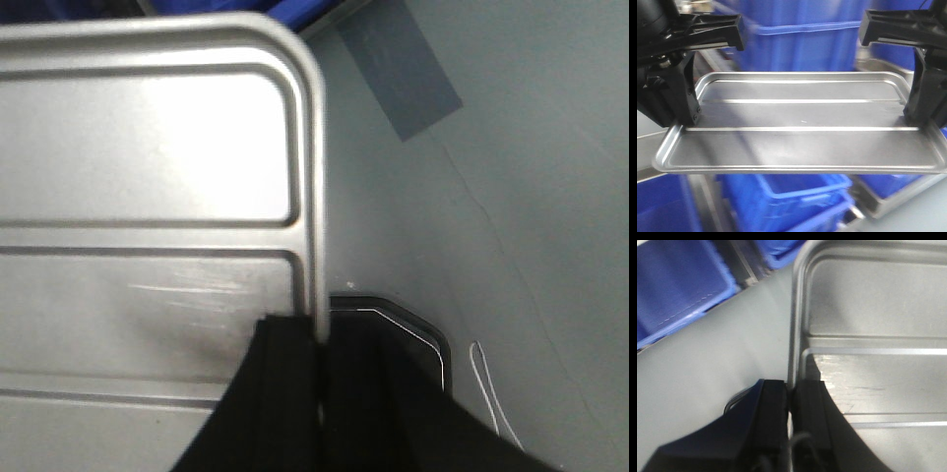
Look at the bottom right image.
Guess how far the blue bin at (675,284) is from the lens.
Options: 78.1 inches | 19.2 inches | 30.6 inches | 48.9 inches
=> 30.6 inches
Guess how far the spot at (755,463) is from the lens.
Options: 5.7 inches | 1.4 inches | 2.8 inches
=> 2.8 inches
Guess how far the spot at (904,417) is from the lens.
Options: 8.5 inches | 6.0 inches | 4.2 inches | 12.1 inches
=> 6.0 inches
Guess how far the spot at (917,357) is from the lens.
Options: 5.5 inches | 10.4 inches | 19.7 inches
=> 5.5 inches
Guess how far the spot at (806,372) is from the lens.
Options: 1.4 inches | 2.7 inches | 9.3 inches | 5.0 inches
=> 5.0 inches
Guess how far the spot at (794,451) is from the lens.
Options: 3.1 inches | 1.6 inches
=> 3.1 inches
